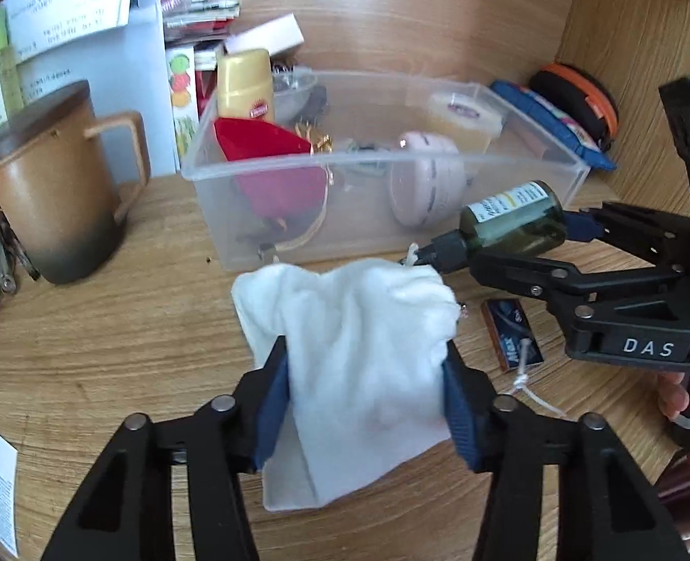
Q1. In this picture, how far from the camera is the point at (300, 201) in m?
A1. 0.149

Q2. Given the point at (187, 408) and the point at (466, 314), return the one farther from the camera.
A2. point at (466, 314)

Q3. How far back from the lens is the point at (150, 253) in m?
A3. 0.183

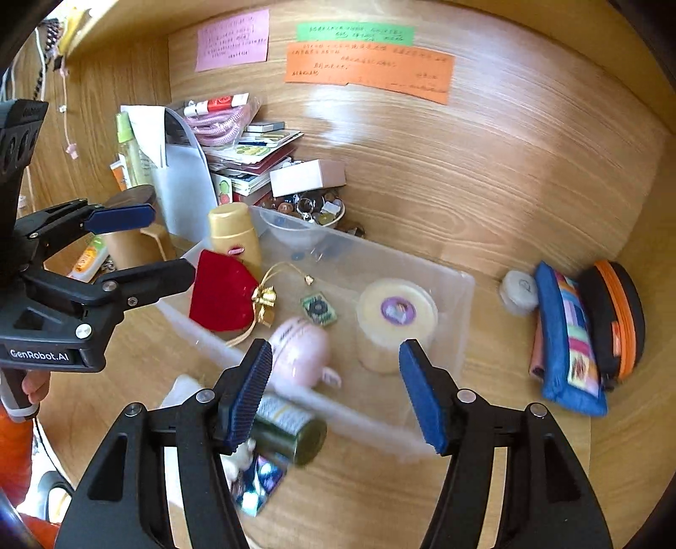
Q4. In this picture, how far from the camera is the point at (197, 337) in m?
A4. 0.173

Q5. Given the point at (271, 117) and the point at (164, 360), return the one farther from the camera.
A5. point at (271, 117)

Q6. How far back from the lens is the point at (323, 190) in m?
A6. 0.325

